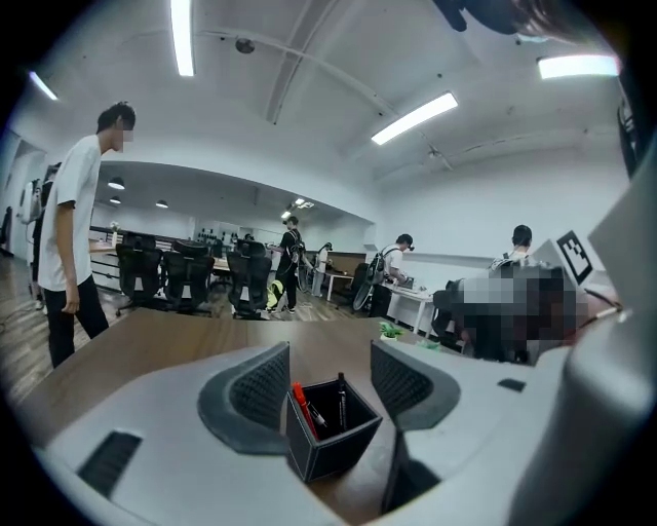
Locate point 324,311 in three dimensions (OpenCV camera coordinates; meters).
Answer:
(-0.131, 1.051, 3.148)

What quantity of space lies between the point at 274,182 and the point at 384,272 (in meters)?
2.322

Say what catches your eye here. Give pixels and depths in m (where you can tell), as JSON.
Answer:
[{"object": "red pen", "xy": [299, 400], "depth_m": 0.147}, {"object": "pen holder", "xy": [332, 433]}]

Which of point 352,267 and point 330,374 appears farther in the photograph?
point 352,267

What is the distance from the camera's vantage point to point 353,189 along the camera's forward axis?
3127 mm

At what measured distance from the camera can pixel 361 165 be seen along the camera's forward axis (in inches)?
124.99

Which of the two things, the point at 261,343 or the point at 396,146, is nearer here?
the point at 261,343

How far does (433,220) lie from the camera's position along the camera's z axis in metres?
2.440

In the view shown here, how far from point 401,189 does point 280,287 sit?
10.235 ft

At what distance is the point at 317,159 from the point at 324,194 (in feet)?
2.412

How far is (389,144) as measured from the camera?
7.678 ft

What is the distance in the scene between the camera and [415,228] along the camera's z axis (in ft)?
9.050

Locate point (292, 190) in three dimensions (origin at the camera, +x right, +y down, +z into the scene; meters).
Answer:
(-0.690, -1.262, 2.540)

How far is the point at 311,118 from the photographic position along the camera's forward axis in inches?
83.70

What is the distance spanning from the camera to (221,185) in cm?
379.7

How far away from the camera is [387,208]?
3.347 meters

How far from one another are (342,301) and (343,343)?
3706 millimetres

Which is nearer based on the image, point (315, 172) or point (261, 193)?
point (315, 172)
